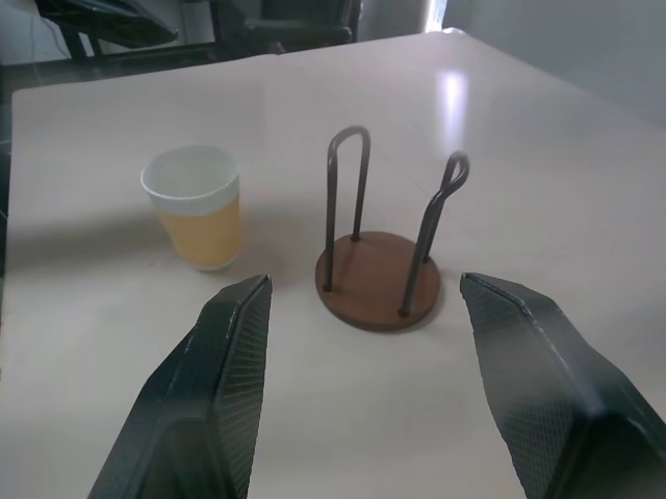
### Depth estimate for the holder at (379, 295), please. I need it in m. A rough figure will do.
The depth is 0.33 m.

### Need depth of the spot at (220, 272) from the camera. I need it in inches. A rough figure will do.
Depth: 14 in.

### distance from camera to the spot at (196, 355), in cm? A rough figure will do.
It's 7 cm away.

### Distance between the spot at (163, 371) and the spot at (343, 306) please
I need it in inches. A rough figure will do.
Looks like 10 in.

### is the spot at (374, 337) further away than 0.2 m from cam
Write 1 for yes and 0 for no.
1

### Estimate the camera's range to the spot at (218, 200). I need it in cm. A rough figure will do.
Roughly 30 cm from the viewpoint.

